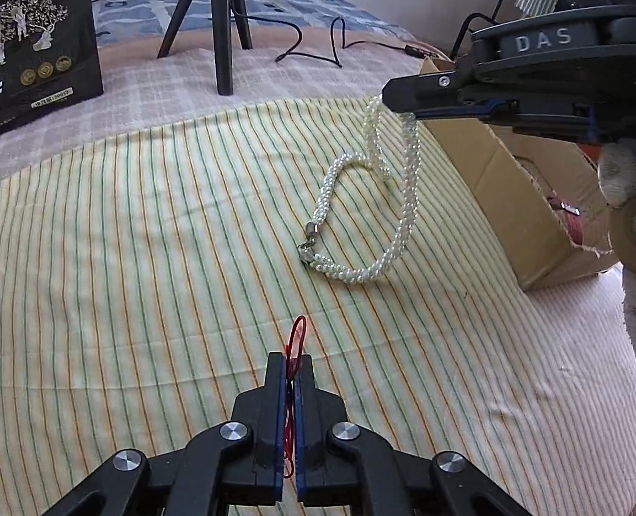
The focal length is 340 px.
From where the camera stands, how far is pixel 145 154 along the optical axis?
0.226 metres

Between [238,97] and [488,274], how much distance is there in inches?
10.62

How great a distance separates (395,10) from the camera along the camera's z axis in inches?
60.31

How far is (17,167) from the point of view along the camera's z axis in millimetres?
192

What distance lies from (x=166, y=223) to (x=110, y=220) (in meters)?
0.038

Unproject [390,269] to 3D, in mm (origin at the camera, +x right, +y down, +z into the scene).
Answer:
(45, 7, 207)

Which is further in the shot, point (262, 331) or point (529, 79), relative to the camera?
point (262, 331)

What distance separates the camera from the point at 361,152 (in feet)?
0.897

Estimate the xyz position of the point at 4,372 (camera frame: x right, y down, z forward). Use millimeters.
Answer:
(-164, 58, 113)

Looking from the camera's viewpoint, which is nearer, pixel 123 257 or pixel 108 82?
pixel 123 257

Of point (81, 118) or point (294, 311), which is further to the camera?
point (81, 118)

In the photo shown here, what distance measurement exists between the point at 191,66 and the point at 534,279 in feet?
1.308

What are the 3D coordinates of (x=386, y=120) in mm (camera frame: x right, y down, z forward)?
(71, -139, 320)

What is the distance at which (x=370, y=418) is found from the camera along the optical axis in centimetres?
15.5

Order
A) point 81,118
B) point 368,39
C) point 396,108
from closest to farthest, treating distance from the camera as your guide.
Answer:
point 396,108
point 81,118
point 368,39

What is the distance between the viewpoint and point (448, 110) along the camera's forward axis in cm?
14.4

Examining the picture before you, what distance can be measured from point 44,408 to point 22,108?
29.4cm

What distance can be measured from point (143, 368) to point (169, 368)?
13mm

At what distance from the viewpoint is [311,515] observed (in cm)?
12.2

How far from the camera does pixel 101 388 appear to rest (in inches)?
5.09

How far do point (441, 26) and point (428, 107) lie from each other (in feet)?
7.337

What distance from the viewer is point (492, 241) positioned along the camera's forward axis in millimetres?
252

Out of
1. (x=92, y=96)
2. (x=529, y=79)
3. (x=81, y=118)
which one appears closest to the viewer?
(x=529, y=79)
